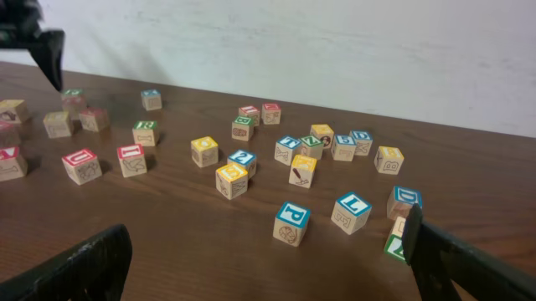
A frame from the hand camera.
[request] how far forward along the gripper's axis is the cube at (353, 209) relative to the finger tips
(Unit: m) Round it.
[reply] That'd be 0.18 meters.
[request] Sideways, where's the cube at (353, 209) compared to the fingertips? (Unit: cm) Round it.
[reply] My estimate is 10 centimeters to the right.
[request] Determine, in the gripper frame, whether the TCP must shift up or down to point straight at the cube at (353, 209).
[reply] Go down.
